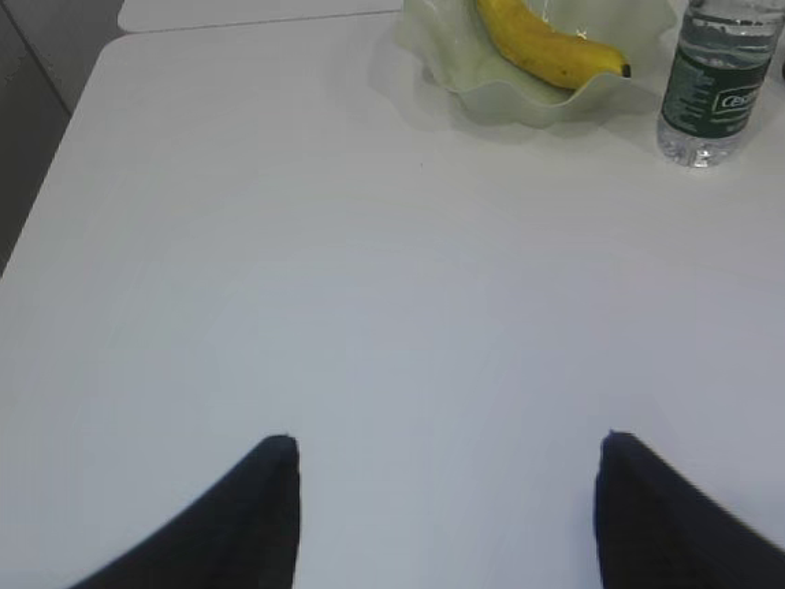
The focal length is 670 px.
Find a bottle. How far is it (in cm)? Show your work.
Location: (729, 37)
Edges: (675, 62), (758, 90)
Span in the image = sqrt((758 - 675)**2 + (90 - 62)**2) = 88 px
True span ~ 5.6 cm
Distance from the camera = focal length * true span / span in the image = 670 * 5.6 / 88 = 42.6 cm
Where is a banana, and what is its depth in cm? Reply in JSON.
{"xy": [565, 60], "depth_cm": 52.8}
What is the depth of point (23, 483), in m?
0.38
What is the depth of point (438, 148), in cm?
52.4
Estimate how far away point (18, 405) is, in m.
0.41
